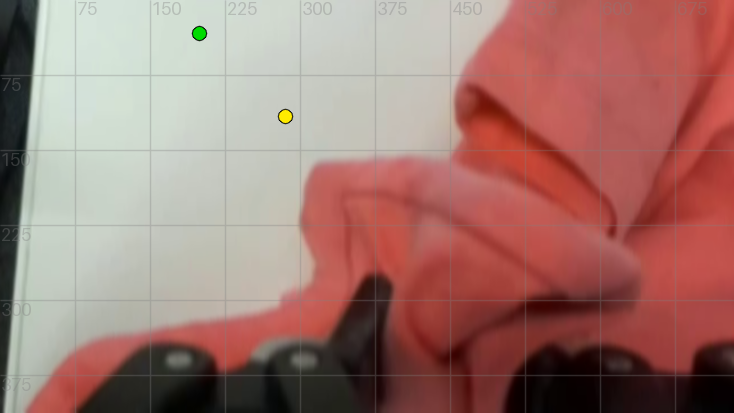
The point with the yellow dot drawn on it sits 24.4 centimeters from the camera.
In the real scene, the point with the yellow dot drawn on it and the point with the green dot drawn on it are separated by 3.5 centimeters, point to point.
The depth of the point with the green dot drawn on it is 23.6 centimeters.
